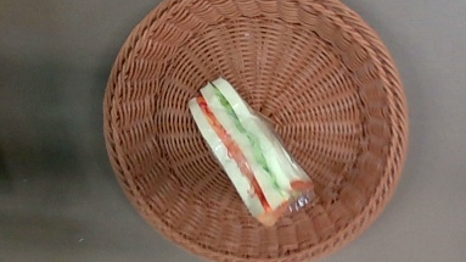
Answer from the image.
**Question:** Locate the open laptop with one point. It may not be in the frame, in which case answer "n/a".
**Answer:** n/a

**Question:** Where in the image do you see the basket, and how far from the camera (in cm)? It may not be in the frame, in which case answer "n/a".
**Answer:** (256,118), 44 cm

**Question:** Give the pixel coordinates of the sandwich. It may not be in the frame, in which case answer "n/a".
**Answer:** (250,155)

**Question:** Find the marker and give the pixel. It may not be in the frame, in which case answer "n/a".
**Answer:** n/a

